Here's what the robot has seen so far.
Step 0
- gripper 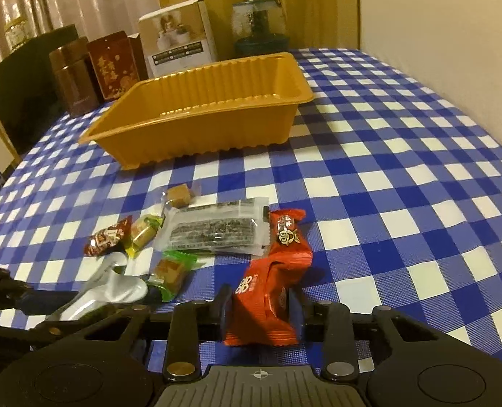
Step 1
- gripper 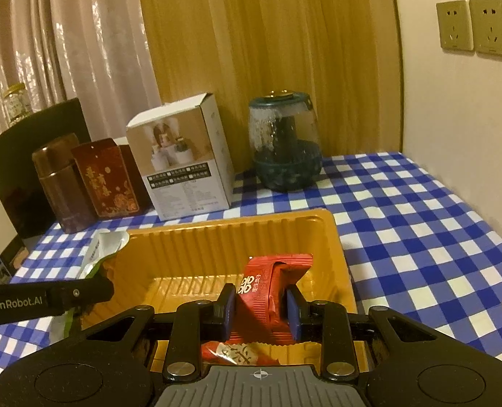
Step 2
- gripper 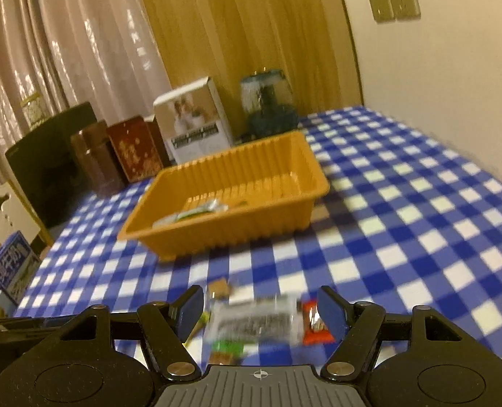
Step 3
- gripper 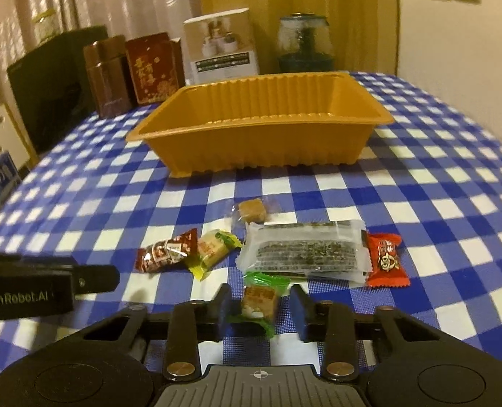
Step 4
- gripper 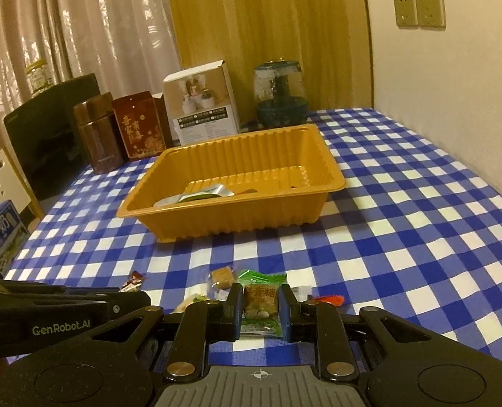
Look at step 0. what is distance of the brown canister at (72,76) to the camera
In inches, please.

19.6 inches

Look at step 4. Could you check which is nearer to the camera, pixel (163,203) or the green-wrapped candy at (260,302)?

the green-wrapped candy at (260,302)

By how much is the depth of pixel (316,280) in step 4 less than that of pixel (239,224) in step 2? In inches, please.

2.6 inches

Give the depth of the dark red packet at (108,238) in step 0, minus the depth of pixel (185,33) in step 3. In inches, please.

-9.5 inches

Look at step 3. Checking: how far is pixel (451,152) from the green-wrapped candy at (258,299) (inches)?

13.3 inches

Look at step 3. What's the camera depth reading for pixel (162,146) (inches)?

10.9 inches

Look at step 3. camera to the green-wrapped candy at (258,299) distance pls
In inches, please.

5.8 inches

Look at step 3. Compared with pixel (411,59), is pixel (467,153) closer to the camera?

yes

